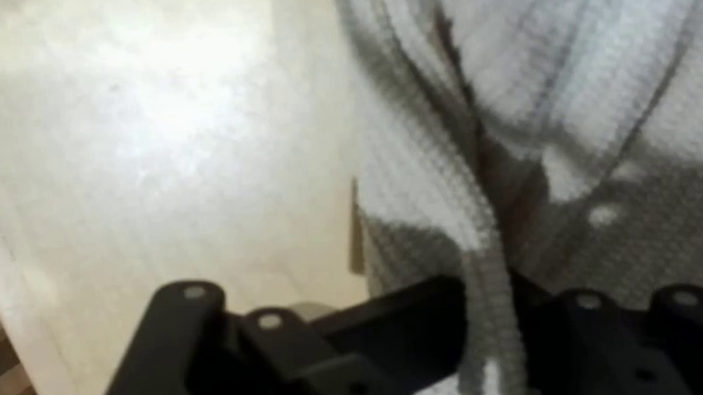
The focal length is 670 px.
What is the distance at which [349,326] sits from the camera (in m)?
0.119

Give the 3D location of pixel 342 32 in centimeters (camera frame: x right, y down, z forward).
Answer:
(-0.2, -4.1, 16.5)

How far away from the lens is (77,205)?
197 millimetres

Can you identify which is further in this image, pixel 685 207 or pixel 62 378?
pixel 62 378

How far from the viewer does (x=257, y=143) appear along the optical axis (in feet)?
0.588

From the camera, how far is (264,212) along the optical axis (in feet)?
0.606

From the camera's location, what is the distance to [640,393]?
0.308 feet

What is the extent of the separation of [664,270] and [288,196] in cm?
9.6

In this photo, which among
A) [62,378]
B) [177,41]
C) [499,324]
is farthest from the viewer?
[62,378]

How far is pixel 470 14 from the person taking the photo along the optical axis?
0.159m

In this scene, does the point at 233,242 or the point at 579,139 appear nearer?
the point at 579,139

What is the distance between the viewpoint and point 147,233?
0.195 metres

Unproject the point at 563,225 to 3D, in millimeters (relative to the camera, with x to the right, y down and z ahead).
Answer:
(52, 7, 166)

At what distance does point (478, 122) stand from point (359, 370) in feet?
0.277

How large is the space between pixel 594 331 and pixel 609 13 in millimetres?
77

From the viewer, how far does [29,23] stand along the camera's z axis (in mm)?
182

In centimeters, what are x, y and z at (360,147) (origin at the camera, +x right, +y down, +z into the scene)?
(0.2, -1.3, 17.2)

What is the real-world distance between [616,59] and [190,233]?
121 mm

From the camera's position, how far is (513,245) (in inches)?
6.71

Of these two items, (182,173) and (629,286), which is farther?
(182,173)

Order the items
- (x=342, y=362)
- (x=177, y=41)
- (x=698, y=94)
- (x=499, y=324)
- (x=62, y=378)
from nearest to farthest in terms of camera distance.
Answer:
(x=342, y=362)
(x=499, y=324)
(x=698, y=94)
(x=177, y=41)
(x=62, y=378)

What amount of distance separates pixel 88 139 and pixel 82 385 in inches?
3.37
